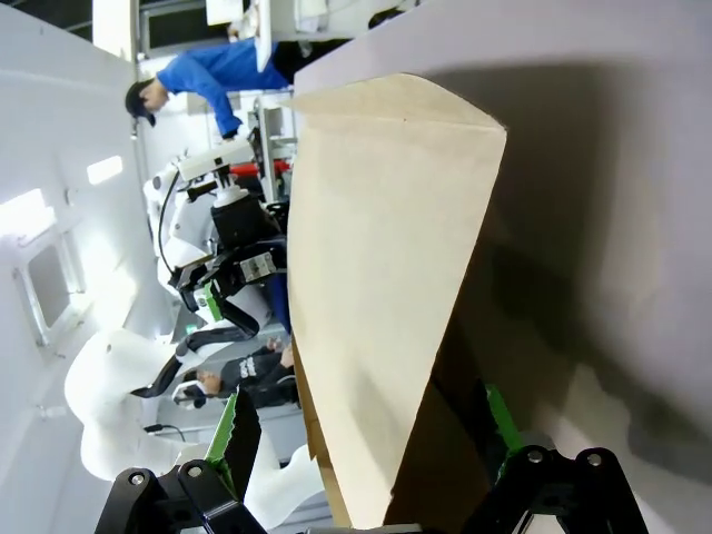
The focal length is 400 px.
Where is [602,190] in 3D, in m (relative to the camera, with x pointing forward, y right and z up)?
(0.112, 0.080, 0.028)

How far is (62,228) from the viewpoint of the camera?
8.572ft

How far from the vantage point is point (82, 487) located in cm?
213.3

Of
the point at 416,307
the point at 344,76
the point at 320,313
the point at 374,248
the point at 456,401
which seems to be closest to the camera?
the point at 416,307

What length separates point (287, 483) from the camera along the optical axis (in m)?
0.718

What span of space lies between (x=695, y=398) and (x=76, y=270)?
3.508 m

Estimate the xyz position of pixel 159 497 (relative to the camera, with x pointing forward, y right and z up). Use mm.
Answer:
(90, -54, -61)

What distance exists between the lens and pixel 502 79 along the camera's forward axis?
15.0 cm

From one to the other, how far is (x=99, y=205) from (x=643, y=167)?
427.7cm

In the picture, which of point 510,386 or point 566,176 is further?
point 510,386

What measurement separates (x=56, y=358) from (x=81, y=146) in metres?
2.011

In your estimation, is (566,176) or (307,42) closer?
(566,176)

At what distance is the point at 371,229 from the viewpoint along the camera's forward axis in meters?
0.146

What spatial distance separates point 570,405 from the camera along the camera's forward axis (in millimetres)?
142

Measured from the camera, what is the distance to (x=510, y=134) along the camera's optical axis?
0.154 m

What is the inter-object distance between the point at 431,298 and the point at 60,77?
3.860 m

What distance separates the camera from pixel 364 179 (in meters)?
0.155

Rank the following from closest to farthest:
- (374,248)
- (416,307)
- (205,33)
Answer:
(416,307) → (374,248) → (205,33)

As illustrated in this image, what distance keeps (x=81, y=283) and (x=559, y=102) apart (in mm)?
3518

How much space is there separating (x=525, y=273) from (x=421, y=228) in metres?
0.076

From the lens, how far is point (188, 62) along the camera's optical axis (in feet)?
4.704

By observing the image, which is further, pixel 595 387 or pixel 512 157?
pixel 512 157

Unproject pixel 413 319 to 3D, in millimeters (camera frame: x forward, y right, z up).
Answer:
(113, 16, -12)
